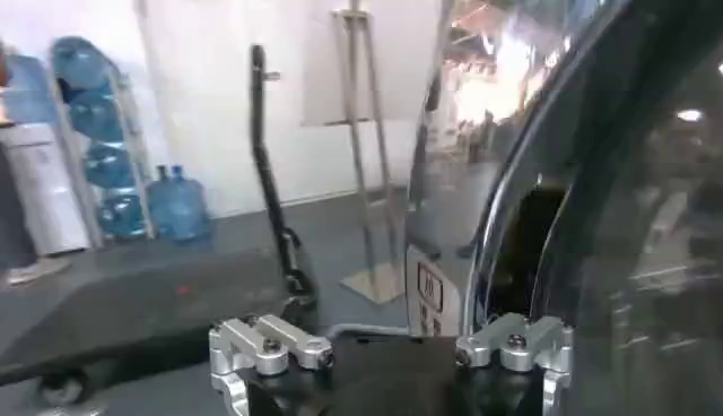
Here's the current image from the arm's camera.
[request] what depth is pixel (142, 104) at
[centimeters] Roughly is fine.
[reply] 155 centimeters, roughly.
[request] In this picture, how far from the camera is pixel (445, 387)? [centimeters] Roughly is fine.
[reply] Pixel (445, 387) sits about 13 centimeters away.
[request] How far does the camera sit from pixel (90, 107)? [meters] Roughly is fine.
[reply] Looks like 1.45 meters.
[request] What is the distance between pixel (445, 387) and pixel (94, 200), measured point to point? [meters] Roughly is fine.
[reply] My estimate is 1.83 meters.
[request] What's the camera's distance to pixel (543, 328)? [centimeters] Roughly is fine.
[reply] Pixel (543, 328) sits about 15 centimeters away.
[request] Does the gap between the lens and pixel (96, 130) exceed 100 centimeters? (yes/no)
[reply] yes
